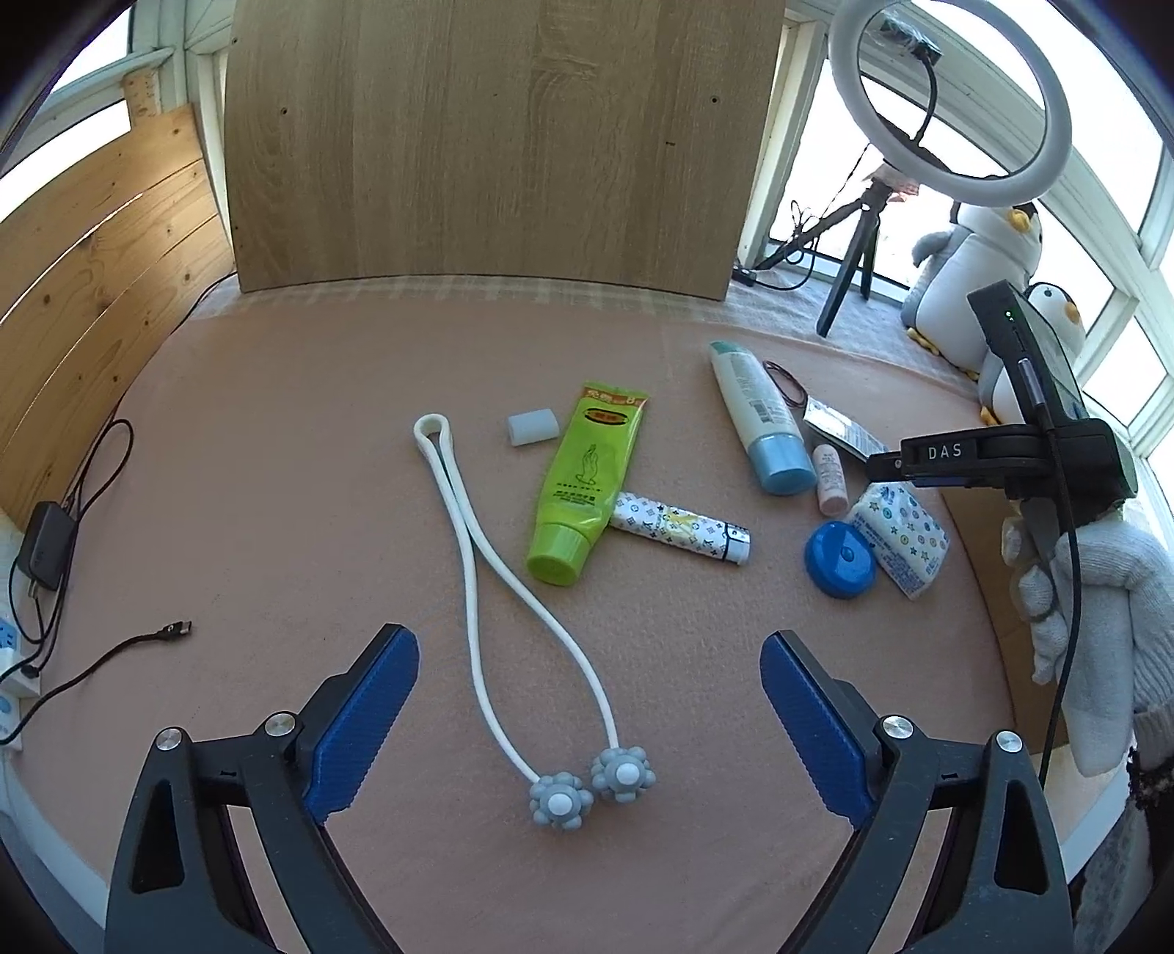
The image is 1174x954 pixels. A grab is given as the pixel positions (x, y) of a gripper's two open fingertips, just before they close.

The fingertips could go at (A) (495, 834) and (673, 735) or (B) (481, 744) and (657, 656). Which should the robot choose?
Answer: A

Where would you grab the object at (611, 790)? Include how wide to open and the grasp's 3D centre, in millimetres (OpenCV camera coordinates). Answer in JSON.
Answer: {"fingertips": [[563, 740], [608, 830]], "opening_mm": 45, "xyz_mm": [-1, 119, 162]}

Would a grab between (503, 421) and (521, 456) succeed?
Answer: Yes

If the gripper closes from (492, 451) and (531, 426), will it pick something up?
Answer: No

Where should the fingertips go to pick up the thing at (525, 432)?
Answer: [[515, 410], [528, 461]]

